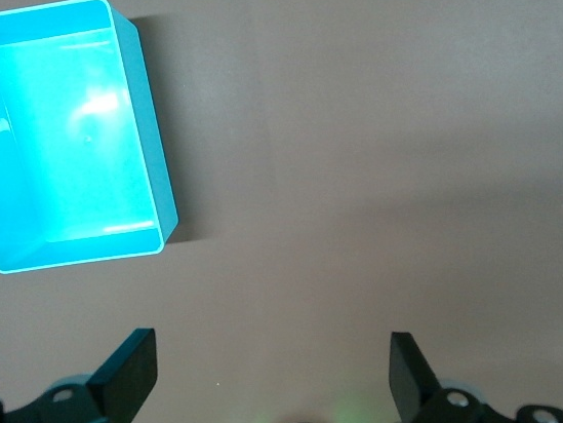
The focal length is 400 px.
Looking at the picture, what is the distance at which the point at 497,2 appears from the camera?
0.53 metres

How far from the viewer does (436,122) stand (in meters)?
0.57

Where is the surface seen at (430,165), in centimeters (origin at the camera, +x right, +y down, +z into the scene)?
(22.5, -6.9, 58.9)

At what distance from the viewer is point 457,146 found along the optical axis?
22.80 inches

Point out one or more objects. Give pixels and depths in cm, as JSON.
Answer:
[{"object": "teal bin", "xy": [153, 159], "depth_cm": 56.4}]

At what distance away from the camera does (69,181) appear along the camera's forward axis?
24.73 inches

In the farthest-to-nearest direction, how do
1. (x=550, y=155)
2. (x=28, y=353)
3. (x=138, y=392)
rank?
(x=28, y=353) > (x=550, y=155) > (x=138, y=392)

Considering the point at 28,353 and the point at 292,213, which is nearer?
the point at 292,213

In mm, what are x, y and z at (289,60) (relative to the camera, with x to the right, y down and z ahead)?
(12, -216, 562)

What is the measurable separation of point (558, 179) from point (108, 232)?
707 millimetres

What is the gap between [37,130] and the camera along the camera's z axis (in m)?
0.61

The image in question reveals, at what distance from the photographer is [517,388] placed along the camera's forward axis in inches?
26.82

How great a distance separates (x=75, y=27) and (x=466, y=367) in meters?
0.81

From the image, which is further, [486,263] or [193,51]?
[486,263]

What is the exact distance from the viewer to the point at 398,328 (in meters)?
0.66

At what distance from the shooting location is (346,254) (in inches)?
24.93

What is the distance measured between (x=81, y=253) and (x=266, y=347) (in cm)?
33.0

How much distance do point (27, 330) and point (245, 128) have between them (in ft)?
1.69
